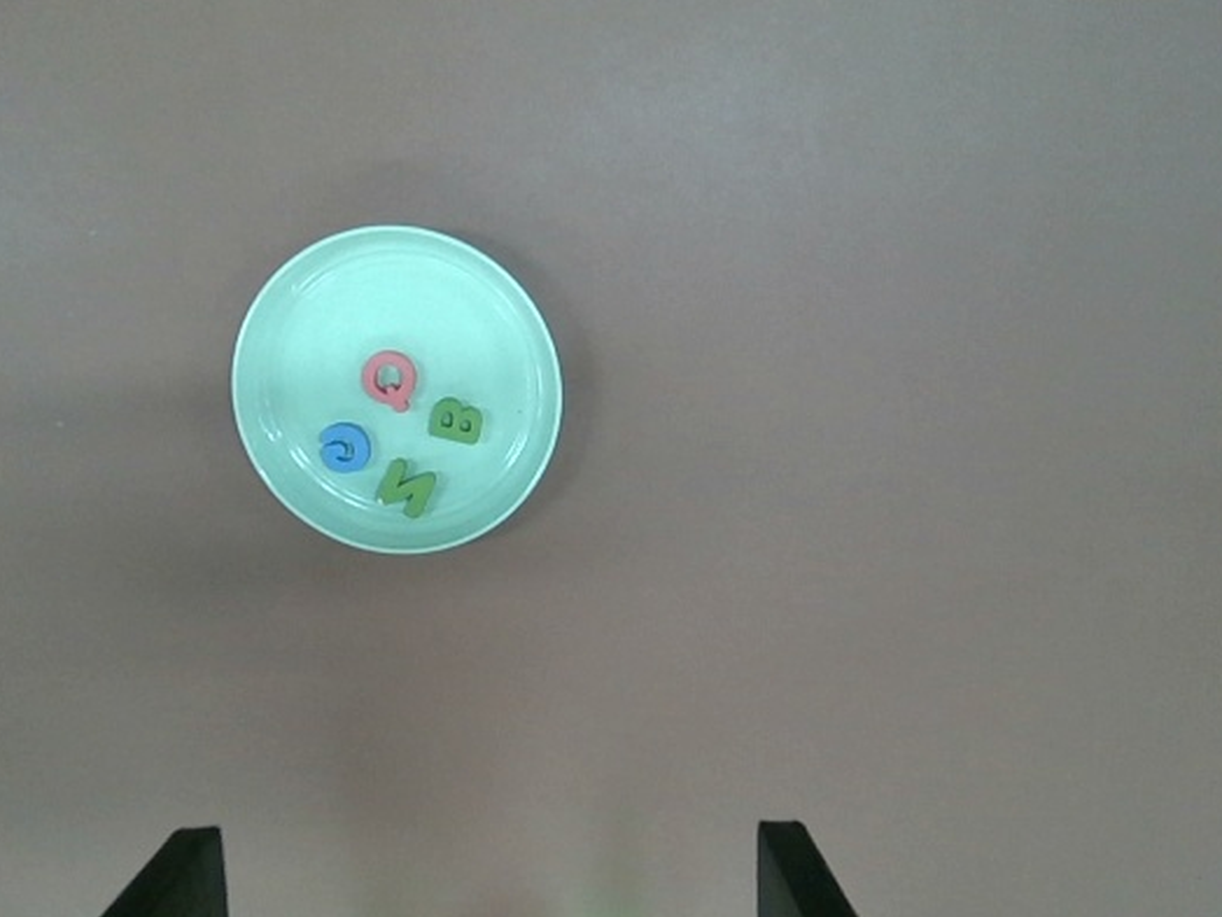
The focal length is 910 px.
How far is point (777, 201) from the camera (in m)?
0.527
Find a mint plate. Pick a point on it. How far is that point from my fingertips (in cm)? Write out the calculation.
Where the fingertips would meet: at (491, 838), depth ≈ 16.4 cm
Mint plate: at (402, 430), depth ≈ 56.9 cm
Ahead = object depth − fingertip depth = 56.9 − 16.4 = 40.5 cm
Right of the fingertips ≈ -8.3 cm
Down from the fingertips ≈ -11.0 cm
Straight-line distance = √(ahead² + right² + down²) = √(40.5² + (-8.3)² + (-11.0)²) = 42.8 cm
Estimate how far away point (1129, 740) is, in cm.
63.1
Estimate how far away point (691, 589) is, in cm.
60.2
